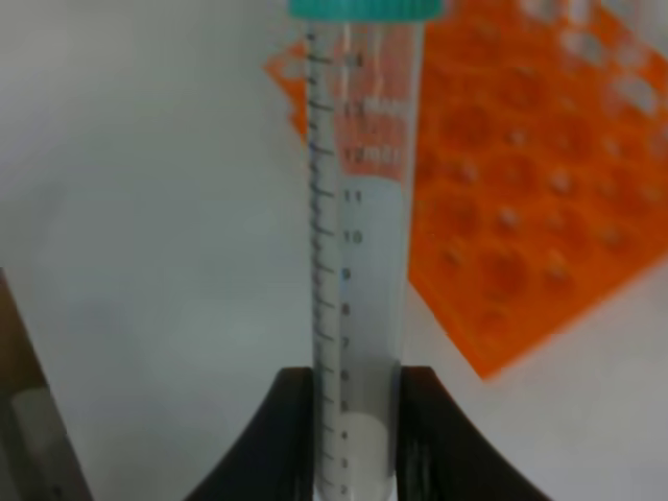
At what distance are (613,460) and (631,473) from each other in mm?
10

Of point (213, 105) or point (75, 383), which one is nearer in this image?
point (75, 383)

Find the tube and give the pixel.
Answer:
[361, 209]

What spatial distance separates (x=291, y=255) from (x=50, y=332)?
152mm

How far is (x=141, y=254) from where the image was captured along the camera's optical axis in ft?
1.306

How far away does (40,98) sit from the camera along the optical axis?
1.482 ft

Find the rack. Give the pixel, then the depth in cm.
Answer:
(522, 188), 35.1 cm

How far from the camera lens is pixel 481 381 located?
0.342m

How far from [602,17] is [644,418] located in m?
0.247

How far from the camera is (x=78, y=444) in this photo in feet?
1.180

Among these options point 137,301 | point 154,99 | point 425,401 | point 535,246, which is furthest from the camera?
point 154,99

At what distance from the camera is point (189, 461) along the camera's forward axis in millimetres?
348

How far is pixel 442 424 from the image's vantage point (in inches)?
3.57

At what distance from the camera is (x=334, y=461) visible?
10.7cm

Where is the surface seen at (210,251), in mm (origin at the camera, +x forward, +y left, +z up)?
(393, 78, 0)

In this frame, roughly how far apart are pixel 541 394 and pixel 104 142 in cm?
31.7

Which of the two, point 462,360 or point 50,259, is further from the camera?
point 50,259

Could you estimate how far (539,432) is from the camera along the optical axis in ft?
1.079

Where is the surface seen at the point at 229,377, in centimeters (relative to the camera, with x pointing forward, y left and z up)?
(36.2, 6.1, -7.1)
